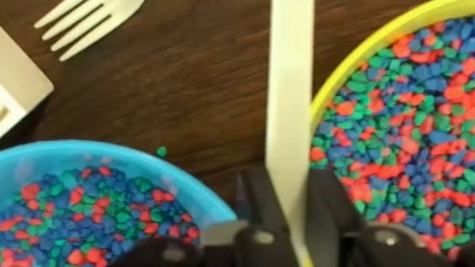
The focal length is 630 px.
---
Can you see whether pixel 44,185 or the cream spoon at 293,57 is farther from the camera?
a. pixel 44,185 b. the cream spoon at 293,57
a
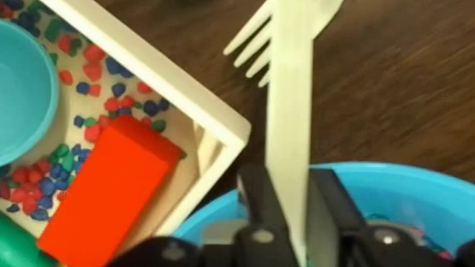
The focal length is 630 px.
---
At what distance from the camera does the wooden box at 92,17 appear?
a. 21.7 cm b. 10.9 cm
a
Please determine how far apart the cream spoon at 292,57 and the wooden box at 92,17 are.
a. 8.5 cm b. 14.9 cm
a
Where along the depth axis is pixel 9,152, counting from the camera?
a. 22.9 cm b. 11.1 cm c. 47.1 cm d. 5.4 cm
a
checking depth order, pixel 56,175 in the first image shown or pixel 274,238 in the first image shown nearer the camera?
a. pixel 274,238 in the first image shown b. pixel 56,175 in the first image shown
a
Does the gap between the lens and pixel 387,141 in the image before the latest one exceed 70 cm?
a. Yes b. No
b
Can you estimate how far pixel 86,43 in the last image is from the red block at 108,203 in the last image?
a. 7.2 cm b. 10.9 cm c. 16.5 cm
a
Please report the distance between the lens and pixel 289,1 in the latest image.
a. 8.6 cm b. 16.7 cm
b
